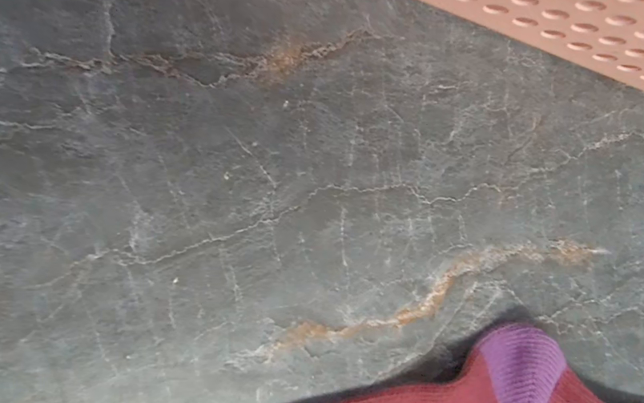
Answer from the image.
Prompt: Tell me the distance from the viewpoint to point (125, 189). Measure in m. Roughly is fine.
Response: 0.18 metres.

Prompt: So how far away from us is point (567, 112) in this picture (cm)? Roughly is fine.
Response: 26 centimetres.

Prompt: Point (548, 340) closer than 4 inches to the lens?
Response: No.

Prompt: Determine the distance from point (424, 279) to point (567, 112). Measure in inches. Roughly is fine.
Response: 4 inches.

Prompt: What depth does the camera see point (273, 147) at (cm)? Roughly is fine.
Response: 20 centimetres.

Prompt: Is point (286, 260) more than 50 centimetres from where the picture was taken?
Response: No.

